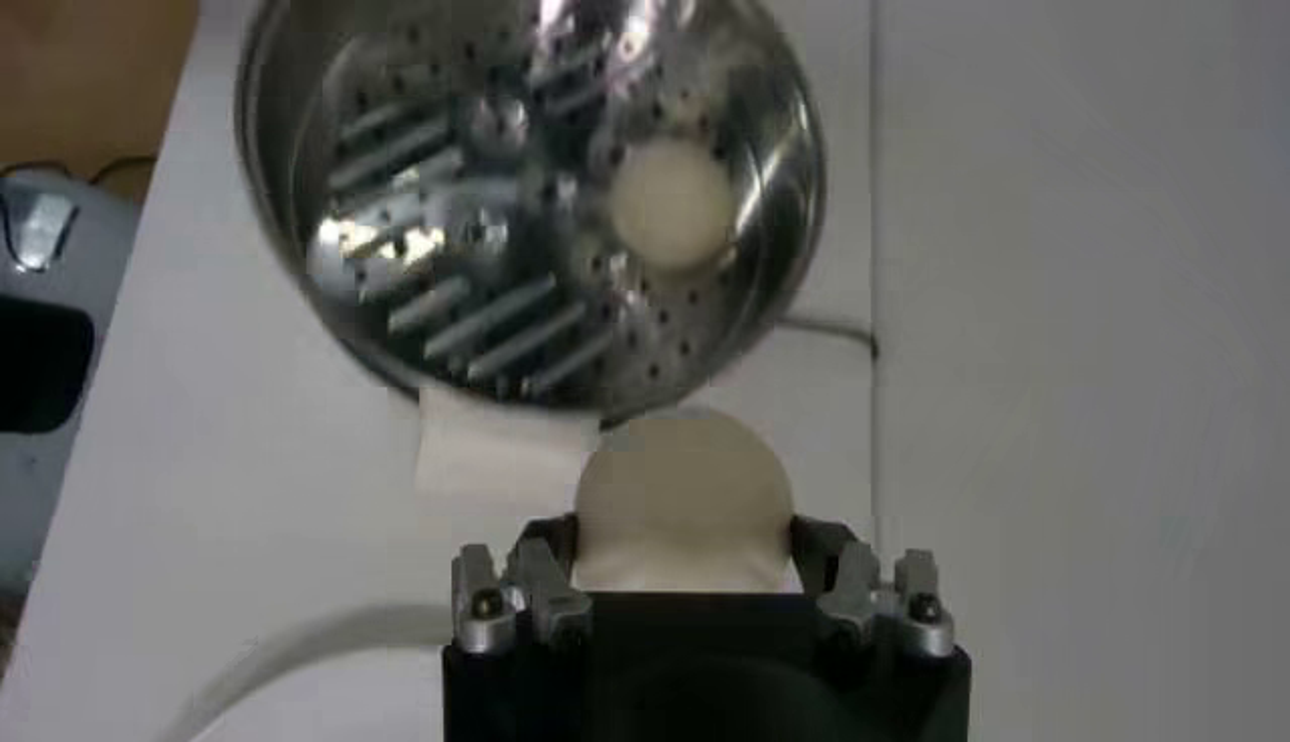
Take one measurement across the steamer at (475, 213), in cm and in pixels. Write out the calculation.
Physical size: about 28.7 cm
Endpoints: (261, 213), (825, 213)
Apparent size = 825 - 261 = 564 px
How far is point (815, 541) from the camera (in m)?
0.21
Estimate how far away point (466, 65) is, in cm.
40.1
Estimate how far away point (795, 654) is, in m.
0.15
